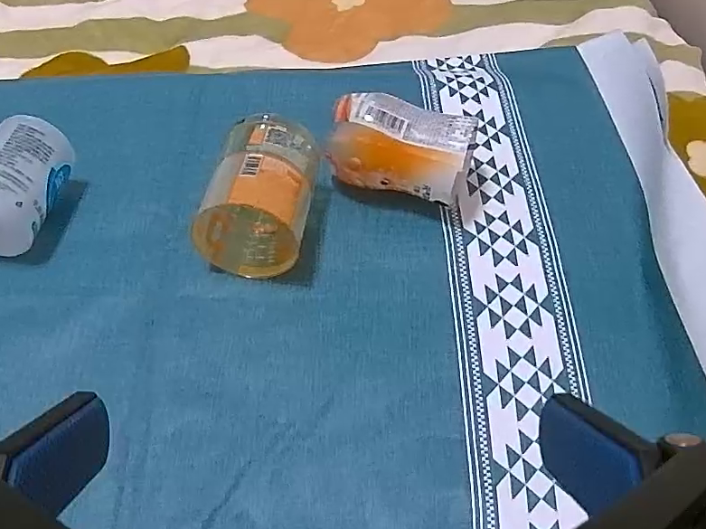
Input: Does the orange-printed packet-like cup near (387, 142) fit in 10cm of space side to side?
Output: Yes.
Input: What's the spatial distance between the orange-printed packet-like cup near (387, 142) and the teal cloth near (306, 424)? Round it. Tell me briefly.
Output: That's roughly 17cm.
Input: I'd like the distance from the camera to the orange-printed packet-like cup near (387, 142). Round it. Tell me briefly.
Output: The depth is 39cm.
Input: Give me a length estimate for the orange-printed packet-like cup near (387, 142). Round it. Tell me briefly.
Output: around 8cm
